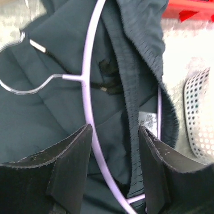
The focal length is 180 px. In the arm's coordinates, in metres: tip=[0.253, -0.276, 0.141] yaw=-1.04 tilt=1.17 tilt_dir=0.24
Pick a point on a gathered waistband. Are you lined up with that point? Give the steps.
Gathered waistband: pixel (136, 49)
Where the gripper would land if it went straight down: (70, 134)
Error right in the image ≈ 0.053 m
Error up in the image ≈ 0.108 m
Image right, in the arm's axes = (cos(yaw), sin(yaw)) = (cos(-1.04), sin(-1.04)) = (0.506, -0.862)
Image up, in the arm's axes = (-sin(yaw), cos(yaw)) = (0.862, 0.506)
Move = error right × image right + error up × image up = 0.053 × (0.506, -0.862) + 0.108 × (0.862, 0.506) = (0.120, 0.009) m
New position = tip + move = (0.253, -0.276) + (0.120, 0.009) = (0.373, -0.267) m
Length of the move = √(0.120² + 0.009²) = 0.120 m
Lined up (within 0.02 m)? 0.120 ≥ 0.02, so no
